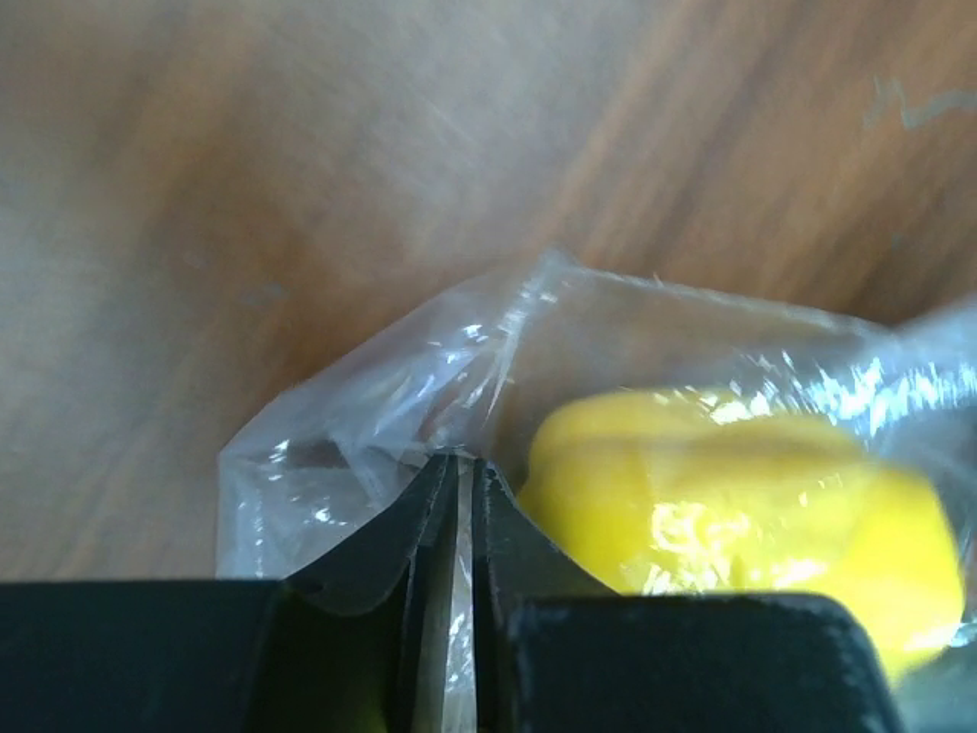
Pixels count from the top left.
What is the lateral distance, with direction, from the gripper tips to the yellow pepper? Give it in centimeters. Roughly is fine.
5 cm right, approximately.
